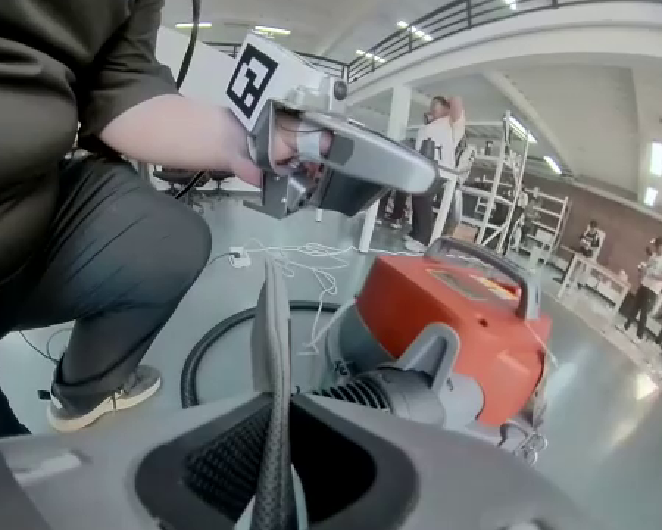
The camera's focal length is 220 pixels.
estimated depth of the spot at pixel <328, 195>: 0.22m
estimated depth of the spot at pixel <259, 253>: 1.22m
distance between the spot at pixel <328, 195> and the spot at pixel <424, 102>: 4.97m
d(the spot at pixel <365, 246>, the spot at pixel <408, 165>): 1.40m
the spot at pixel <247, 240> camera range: 1.40m
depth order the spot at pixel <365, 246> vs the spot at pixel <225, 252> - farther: the spot at pixel <365, 246>
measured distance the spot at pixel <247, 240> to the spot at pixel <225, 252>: 0.26m
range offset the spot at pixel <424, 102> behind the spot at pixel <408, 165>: 3.58m
